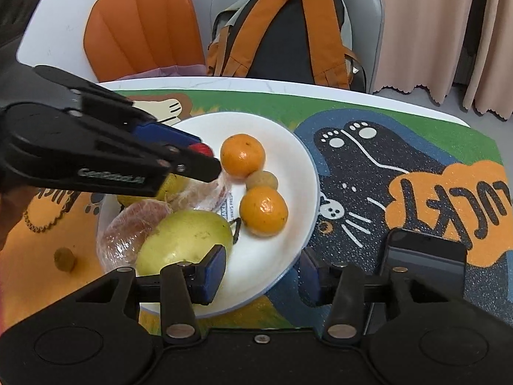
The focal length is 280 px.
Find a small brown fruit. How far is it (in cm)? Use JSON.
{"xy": [260, 180], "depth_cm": 23.5}
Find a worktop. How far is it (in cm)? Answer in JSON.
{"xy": [394, 115], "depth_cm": 29.5}
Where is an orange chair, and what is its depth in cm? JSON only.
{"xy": [139, 18], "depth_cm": 84.6}
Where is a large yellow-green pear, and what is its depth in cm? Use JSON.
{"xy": [184, 237], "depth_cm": 17.6}
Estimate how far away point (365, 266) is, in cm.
20.6
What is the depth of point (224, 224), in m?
0.205
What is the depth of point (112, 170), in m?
0.106
